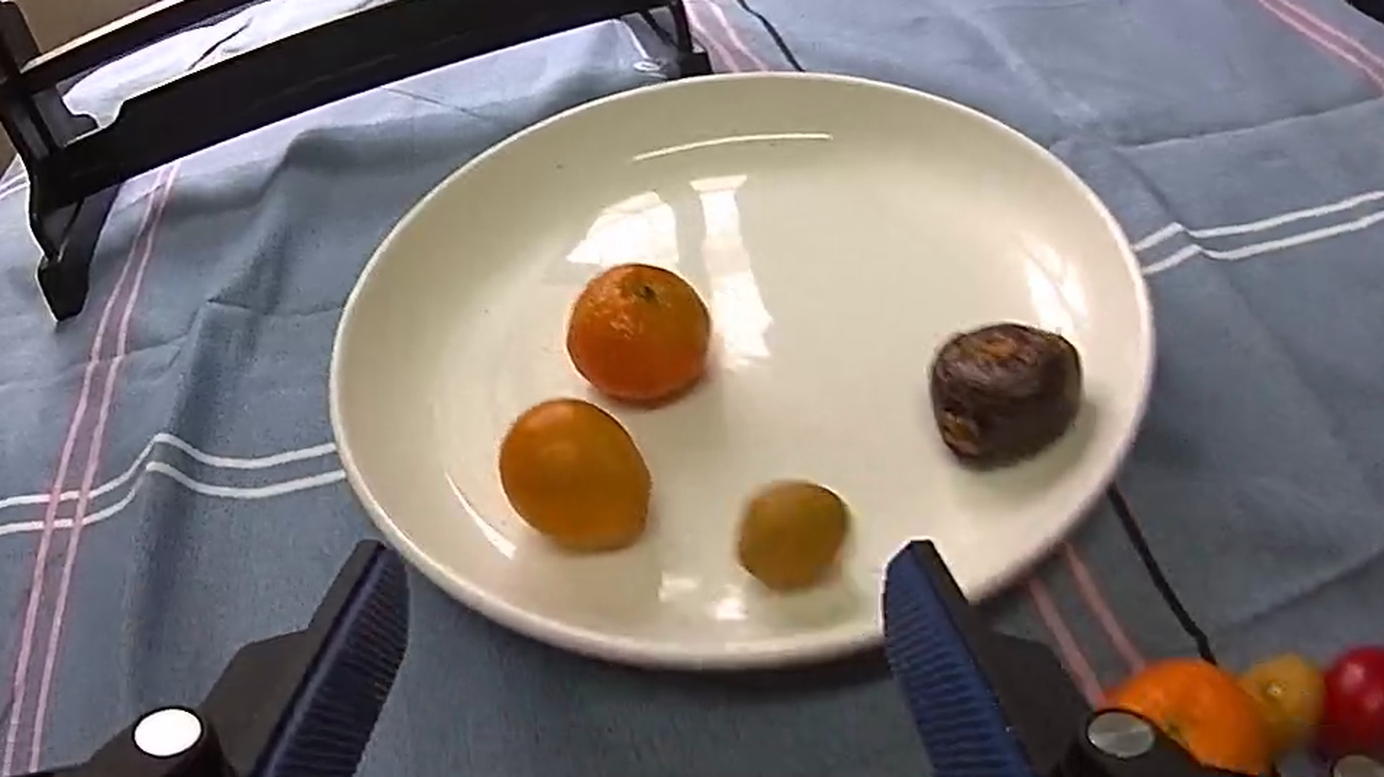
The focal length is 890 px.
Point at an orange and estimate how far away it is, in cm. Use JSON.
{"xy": [636, 327], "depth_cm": 25.7}
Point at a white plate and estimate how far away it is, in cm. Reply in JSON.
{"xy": [844, 223], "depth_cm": 32.3}
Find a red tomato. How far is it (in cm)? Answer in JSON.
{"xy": [1367, 686], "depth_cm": 14.5}
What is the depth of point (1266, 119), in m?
0.348
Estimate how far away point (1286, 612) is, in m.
0.185
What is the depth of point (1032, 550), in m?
0.182
